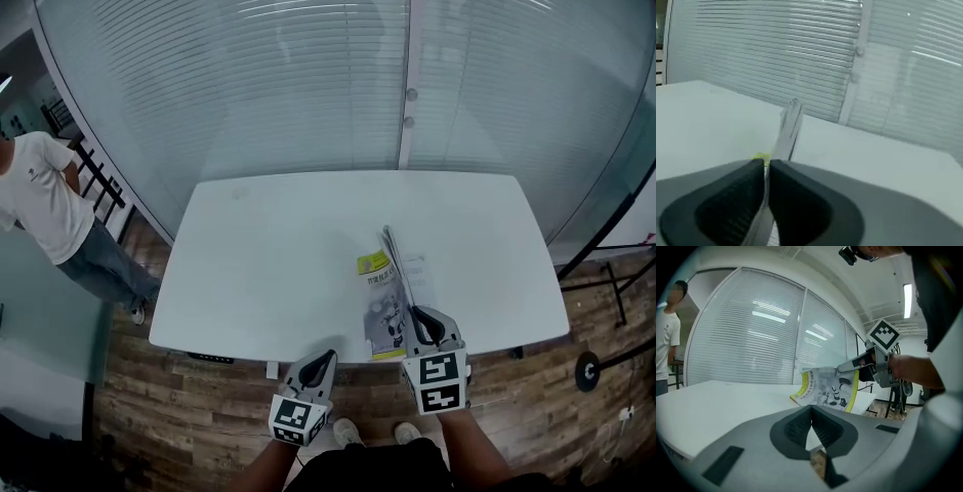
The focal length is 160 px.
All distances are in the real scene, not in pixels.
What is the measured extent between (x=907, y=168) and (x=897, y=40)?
41.1 cm

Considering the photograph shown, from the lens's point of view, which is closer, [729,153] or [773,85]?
[729,153]

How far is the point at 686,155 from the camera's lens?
270 millimetres

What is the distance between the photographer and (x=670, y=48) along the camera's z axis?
0.69 m

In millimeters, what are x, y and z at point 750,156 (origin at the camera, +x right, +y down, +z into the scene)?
(-121, 76, 341)

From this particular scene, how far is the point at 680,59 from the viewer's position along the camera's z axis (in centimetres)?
70.1

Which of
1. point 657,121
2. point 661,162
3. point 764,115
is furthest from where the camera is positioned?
point 764,115

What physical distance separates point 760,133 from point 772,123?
0.08 meters

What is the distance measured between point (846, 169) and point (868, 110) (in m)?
0.30

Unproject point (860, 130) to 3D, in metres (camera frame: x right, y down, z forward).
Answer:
(0.191, 0.031, 0.639)

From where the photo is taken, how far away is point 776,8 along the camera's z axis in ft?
1.78

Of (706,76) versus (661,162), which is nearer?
(661,162)

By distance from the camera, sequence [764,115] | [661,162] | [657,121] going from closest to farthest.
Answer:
[661,162] → [657,121] → [764,115]

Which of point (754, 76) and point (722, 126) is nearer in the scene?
point (722, 126)

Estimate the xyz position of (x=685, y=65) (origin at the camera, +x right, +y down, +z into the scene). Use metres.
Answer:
(-0.691, -0.299, 0.708)

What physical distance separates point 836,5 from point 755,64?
16.10 inches

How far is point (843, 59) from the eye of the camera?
0.58 m

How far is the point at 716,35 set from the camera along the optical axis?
620 mm

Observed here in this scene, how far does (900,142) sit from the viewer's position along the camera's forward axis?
2.020 feet

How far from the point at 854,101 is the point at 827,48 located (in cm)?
22.1

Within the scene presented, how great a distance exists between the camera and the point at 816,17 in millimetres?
537

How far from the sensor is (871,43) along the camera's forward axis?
1.774 ft

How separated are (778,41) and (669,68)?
767 mm
